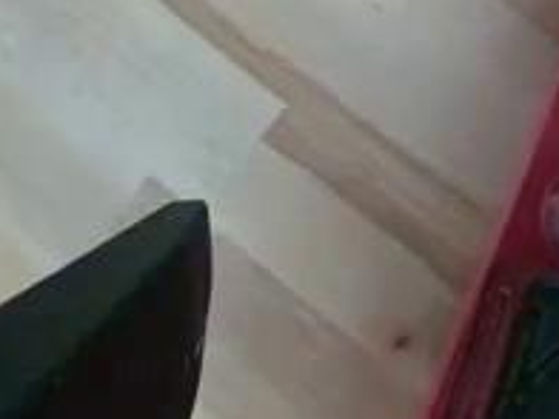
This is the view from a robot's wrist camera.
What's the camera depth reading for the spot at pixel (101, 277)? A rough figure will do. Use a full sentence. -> The spot at pixel (101, 277) sits 87 mm from the camera.
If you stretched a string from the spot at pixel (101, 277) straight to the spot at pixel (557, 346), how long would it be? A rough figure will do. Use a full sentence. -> The spot at pixel (101, 277) and the spot at pixel (557, 346) sit about 141 mm from each other.
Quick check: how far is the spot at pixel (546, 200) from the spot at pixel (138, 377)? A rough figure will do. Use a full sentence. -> From the spot at pixel (546, 200) to the spot at pixel (138, 377) it is 213 mm.
